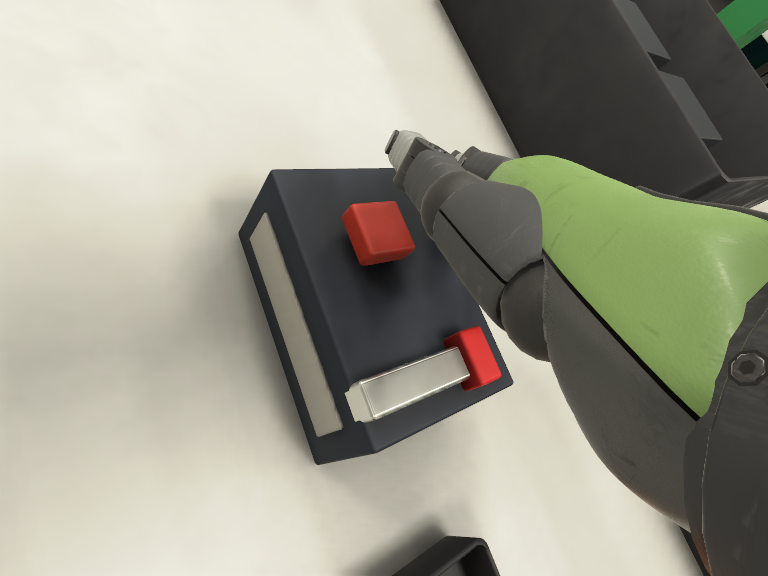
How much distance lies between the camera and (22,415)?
0.167 metres

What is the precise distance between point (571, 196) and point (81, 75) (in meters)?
0.261

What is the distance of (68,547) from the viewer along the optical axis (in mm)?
159

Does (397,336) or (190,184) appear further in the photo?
(190,184)

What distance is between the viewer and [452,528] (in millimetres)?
240

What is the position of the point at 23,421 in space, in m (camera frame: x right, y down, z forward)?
(-0.136, 0.050, 0.167)

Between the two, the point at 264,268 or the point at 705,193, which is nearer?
the point at 264,268

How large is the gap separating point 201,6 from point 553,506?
1.318 feet

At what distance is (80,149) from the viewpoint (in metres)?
0.218

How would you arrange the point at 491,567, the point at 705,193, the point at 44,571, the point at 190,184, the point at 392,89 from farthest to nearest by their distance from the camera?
1. the point at 392,89
2. the point at 705,193
3. the point at 190,184
4. the point at 491,567
5. the point at 44,571

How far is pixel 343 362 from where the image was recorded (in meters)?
0.178

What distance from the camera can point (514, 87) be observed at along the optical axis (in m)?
0.421

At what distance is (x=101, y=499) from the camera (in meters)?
0.169

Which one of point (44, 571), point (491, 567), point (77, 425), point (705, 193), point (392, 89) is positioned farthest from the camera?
point (392, 89)

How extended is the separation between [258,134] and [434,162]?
182mm

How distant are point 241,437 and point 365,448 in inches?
2.59

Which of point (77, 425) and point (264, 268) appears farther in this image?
point (264, 268)

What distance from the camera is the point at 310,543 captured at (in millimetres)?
201

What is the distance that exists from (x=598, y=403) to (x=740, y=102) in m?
0.726

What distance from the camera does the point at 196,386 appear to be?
0.202m

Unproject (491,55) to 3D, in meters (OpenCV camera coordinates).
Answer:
(0.106, -0.229, 0.435)

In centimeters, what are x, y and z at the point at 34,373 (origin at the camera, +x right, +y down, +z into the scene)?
(-13.8, 3.4, 17.4)

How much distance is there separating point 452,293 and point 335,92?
197 millimetres
